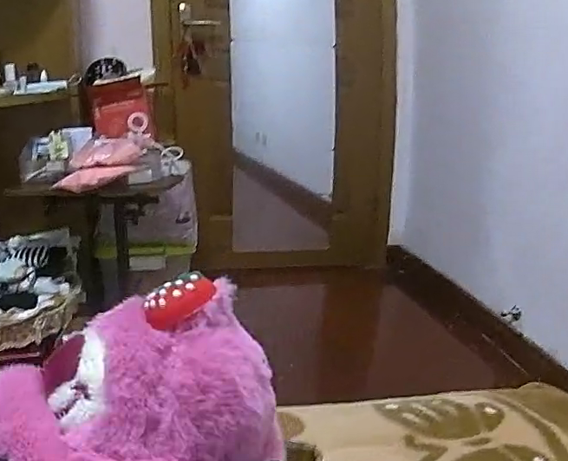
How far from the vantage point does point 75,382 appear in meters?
0.101

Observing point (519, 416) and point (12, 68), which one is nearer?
point (519, 416)

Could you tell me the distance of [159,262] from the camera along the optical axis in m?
1.508

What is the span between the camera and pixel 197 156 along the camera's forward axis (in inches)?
73.73

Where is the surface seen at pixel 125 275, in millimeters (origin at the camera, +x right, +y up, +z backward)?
(-390, -110, -1276)

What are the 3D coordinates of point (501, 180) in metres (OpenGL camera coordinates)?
(0.681, 0.176, -1.565)

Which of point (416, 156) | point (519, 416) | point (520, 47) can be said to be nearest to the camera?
point (519, 416)

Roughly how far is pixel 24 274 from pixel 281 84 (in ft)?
3.879

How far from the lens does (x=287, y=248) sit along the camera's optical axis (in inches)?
84.25

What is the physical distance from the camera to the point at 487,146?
5.313 feet

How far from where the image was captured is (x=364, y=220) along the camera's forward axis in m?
2.147

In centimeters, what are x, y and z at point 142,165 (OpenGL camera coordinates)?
(-30.2, 14.8, -114.3)

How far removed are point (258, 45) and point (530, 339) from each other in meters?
1.324

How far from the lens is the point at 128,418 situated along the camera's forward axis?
0.094m

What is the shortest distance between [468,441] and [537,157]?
1.224m

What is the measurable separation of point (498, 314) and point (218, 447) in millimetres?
1659

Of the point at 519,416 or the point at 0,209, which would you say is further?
the point at 0,209

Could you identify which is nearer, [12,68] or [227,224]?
[12,68]

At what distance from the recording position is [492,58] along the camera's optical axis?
1.548m

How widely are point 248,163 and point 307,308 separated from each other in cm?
58.3

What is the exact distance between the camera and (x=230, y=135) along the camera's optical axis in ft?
6.248

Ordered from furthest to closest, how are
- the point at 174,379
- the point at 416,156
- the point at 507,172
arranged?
1. the point at 416,156
2. the point at 507,172
3. the point at 174,379

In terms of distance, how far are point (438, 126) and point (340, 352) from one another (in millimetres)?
905
